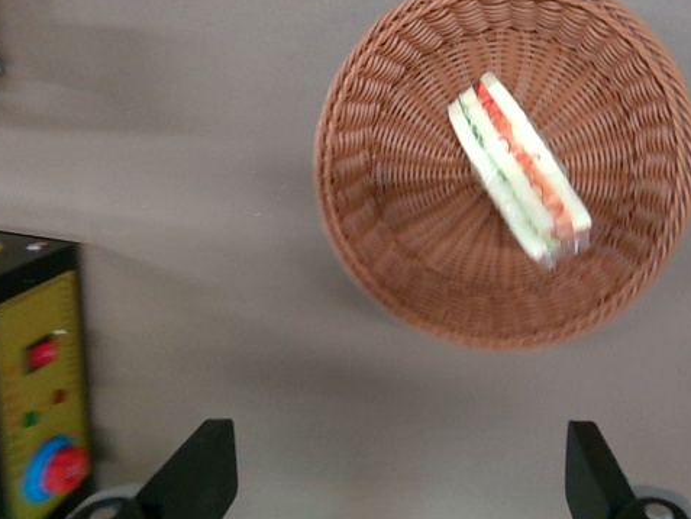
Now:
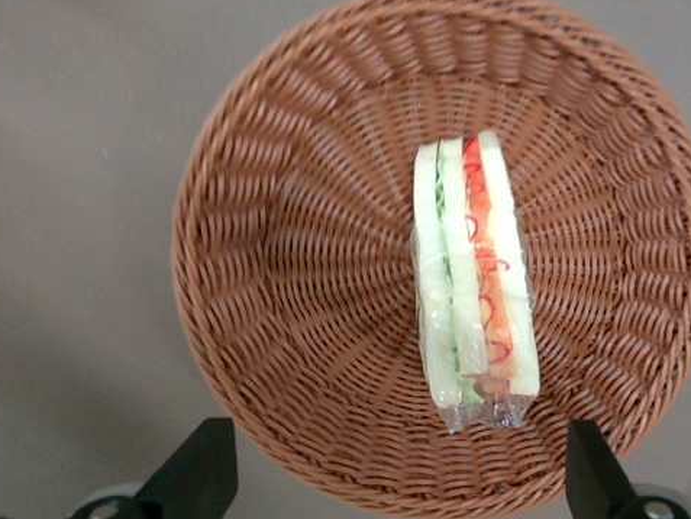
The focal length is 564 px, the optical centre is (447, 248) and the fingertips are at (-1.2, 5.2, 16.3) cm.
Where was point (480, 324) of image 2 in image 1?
[538, 199]
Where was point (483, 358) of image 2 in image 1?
[548, 218]
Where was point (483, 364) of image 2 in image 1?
[550, 222]
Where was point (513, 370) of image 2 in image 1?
[570, 216]
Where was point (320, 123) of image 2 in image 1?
[377, 124]
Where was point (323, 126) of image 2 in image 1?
[380, 125]
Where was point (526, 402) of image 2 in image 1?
[586, 232]
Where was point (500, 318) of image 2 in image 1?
[548, 190]
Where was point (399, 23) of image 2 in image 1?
[394, 39]
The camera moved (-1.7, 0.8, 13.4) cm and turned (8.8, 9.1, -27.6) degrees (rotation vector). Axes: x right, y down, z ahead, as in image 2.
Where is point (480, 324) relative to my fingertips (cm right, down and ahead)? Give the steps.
Match in image 1: (538, 199)
Lens distortion: small
With the camera's turn undone = (538, 199) rotated by (-8.8, -9.1, 27.6) degrees = (443, 309)
Disparity in x = 443 - 480 = -37 px
Pixels from centre = 443 - 447 = -4 px
Depth = (focal length × move right - pixels from centre × move ahead) / disparity = (564 × (-1.7) - (-4) × 13.4) / (-37) = (-958.8 - (-53.6)) / (-37) = -905.2 / (-37) = 24.5 cm
Right of the camera = (x - centre x) × depth / focal length = (480 - 447) × 24.5 / 564 = 1.4 cm
Down from the camera = (y - centre y) × depth / focal length = (324 - 248) × 24.5 / 564 = 3.3 cm
From the fingertips = (right, down, depth) - fingertips = (1.4, 3.3, 24.5) - (-1.2, 5.2, 16.3) = (2.6, -1.9, 8.2) cm
Is that point where the fingertips would close? no
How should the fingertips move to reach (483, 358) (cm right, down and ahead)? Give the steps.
Match in image 1: (548, 218)
Lens distortion: small
With the camera's turn undone = (548, 218) rotated by (-8.8, -9.1, 27.6) degrees = (443, 330)
Disparity in x = 443 - 483 = -40 px
Pixels from centre = 443 - 447 = -4 px
Depth = (focal length × move right - pixels from centre × move ahead) / disparity = (564 × (-1.7) - (-4) × 13.4) / (-40) = (-958.8 - (-53.6)) / (-40) = -905.2 / (-40) = 22.6 cm
Right of the camera = (x - centre x) × depth / focal length = (483 - 447) × 22.6 / 564 = 1.4 cm
Down from the camera = (y - centre y) × depth / focal length = (358 - 248) × 22.6 / 564 = 4.4 cm
From the fingertips = (right, down, depth) - fingertips = (1.4, 4.4, 22.6) - (-1.2, 5.2, 16.3) = (2.6, -0.8, 6.3) cm
Is that point where the fingertips would close? no
